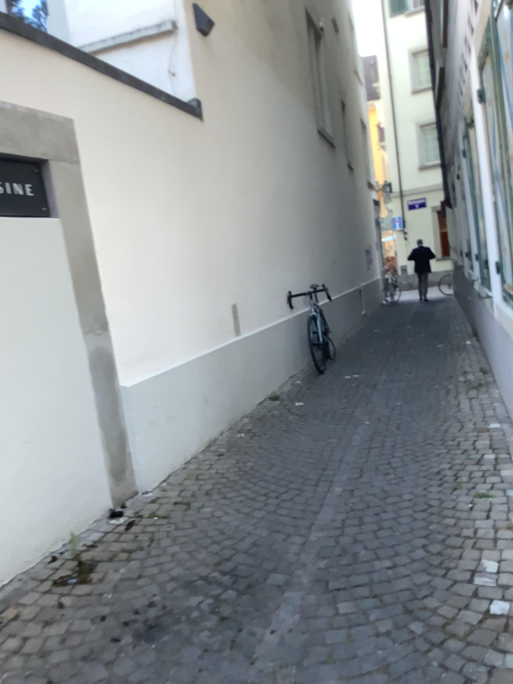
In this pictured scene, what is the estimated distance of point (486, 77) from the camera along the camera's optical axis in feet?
10.2

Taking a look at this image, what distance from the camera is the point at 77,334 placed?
2.97 meters

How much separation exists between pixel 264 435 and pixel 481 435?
5.05 feet

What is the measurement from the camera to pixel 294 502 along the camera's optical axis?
9.92ft

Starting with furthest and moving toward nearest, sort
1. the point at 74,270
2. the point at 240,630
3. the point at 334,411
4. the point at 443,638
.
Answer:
the point at 334,411 > the point at 74,270 > the point at 240,630 > the point at 443,638

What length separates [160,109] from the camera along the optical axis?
4.04m

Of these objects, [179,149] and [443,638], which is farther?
[179,149]

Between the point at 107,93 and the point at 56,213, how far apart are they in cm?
97

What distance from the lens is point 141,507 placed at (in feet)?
10.1

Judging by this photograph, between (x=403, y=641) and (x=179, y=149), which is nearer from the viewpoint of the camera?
(x=403, y=641)

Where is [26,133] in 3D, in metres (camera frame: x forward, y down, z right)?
(2.73, -0.97, -1.10)

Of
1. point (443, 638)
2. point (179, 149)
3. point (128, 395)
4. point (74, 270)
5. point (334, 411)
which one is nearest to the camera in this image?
point (443, 638)

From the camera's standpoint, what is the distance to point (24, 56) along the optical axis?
2.77 m

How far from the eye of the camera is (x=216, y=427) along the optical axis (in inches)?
174

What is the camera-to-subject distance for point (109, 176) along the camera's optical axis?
131 inches

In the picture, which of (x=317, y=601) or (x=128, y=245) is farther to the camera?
(x=128, y=245)

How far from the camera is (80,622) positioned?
6.90 feet

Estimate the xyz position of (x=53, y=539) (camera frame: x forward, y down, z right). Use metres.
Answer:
(2.68, 0.97, -0.96)

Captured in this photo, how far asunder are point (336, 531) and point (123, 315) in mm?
1715

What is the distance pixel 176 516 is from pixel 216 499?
0.87 ft

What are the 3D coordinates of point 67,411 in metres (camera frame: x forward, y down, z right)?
(2.86, 0.39, -0.95)

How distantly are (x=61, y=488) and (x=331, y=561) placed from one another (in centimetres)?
135

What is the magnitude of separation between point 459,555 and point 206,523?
1221 millimetres
